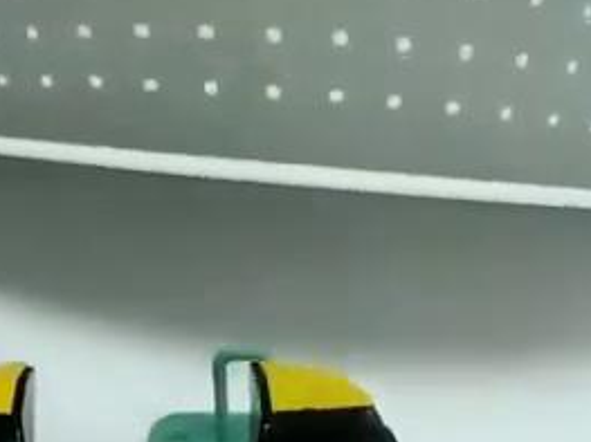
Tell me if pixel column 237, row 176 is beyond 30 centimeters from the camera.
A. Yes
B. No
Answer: B. No
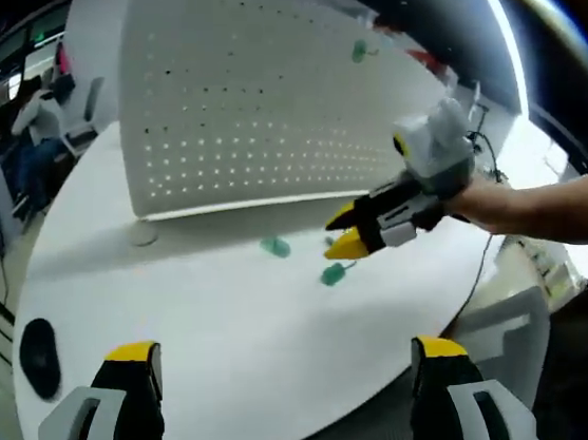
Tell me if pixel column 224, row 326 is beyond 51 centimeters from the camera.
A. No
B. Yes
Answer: A. No
